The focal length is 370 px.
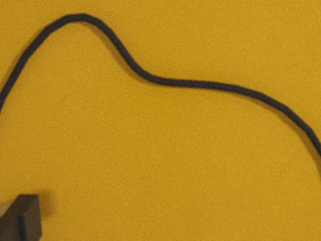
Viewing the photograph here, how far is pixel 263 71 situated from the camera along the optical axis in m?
0.223

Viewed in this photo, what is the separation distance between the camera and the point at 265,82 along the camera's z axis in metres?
0.225

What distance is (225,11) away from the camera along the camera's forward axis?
215mm

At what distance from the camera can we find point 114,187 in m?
0.243

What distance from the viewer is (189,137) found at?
0.234 metres

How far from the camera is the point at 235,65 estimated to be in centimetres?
22.3

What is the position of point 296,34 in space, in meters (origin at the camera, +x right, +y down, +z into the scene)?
(0.079, -0.050, 0.218)

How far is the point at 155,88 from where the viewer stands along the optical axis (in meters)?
0.227

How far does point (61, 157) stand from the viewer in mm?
238

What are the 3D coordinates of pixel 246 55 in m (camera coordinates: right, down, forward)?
(0.051, -0.039, 0.221)

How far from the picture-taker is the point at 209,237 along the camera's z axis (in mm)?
251

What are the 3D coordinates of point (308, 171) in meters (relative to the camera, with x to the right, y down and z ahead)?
(0.095, 0.033, 0.238)
